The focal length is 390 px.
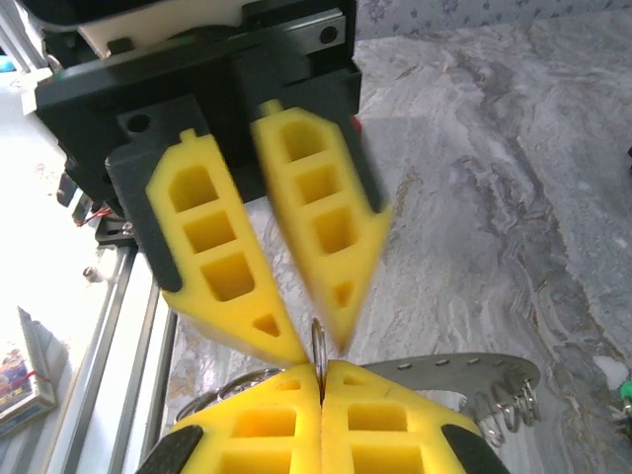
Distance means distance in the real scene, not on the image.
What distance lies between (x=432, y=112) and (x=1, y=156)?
20.16 inches

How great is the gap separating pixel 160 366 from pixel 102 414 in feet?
0.146

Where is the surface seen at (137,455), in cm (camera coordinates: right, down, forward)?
(-11.1, 13.5, 23.5)

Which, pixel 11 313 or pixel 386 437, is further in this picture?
pixel 11 313

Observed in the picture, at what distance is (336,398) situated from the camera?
7.3cm

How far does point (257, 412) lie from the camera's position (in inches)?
2.83

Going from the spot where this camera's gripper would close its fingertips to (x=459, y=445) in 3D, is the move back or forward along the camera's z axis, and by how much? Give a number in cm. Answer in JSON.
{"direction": "back", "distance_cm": 3.6}

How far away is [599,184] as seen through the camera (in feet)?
1.153

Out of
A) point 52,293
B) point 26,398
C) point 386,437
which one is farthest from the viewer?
point 52,293

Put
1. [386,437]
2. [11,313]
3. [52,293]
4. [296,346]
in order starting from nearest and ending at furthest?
[386,437], [296,346], [11,313], [52,293]

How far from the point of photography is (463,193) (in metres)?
0.357

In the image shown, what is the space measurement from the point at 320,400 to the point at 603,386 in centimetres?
25.1

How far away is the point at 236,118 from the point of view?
120 mm

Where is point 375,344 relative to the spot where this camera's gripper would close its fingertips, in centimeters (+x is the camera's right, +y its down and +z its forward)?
(4.0, 3.9, 17.6)

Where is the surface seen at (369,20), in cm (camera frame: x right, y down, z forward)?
(8.1, -33.7, 59.3)

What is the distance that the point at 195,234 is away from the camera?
9.4cm

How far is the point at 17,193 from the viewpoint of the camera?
408 mm

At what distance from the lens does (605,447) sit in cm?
21.8

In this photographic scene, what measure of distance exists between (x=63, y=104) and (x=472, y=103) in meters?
0.451

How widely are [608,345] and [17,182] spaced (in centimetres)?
56.6

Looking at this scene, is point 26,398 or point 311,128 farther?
point 26,398

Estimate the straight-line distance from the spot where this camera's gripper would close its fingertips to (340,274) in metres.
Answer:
0.027

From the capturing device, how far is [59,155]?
0.445m

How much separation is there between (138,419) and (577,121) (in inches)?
19.49

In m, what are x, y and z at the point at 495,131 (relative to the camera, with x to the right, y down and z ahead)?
(0.191, -0.114, 0.412)

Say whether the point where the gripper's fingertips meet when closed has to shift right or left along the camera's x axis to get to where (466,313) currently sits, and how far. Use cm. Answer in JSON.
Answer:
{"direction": "right", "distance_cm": 10.7}

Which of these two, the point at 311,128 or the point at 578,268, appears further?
the point at 578,268
